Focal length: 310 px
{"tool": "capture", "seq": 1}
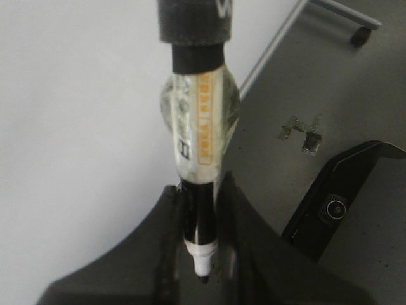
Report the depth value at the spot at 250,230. 8.8 centimeters
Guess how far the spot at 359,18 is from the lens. 100.9 centimeters
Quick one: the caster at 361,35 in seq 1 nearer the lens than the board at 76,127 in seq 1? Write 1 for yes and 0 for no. 0
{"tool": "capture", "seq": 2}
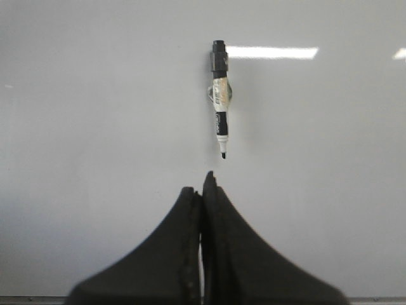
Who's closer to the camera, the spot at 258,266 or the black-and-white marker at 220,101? The spot at 258,266
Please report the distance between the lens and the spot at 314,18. 36.7 centimeters
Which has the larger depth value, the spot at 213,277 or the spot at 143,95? The spot at 143,95
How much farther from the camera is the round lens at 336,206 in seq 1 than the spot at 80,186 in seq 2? 44.6 centimeters
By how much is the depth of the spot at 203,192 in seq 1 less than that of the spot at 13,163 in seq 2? 27.6 centimeters
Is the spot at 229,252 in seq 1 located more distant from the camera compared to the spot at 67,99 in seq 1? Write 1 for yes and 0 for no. 0
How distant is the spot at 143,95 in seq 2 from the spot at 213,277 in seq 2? 31.8 centimeters
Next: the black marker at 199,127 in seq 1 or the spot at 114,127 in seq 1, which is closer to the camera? The black marker at 199,127 in seq 1
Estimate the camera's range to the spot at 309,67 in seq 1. 108.7 centimeters
